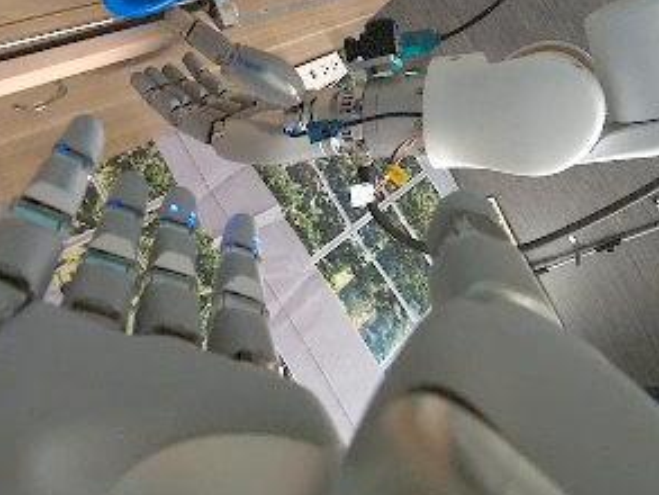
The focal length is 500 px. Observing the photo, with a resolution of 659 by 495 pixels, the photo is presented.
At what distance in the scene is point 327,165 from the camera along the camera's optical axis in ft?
3.165

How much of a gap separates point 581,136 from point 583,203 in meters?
1.887

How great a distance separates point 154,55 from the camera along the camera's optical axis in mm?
467

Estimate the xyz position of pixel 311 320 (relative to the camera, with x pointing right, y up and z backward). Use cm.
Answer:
(-3.4, -10.7, -81.4)

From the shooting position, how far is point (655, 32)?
0.985 ft

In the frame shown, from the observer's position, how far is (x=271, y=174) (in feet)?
2.843

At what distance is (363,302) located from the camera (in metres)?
0.899

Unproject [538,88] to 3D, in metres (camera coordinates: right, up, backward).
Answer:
(0.122, 0.089, -0.323)

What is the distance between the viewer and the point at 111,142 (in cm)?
61.6

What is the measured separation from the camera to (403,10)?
80.07 inches

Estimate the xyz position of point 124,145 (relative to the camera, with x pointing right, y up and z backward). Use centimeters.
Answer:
(-29.0, 13.4, -66.3)

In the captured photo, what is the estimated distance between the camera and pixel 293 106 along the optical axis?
390 mm

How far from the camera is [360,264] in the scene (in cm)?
92.7

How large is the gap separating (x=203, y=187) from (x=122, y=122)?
203 millimetres
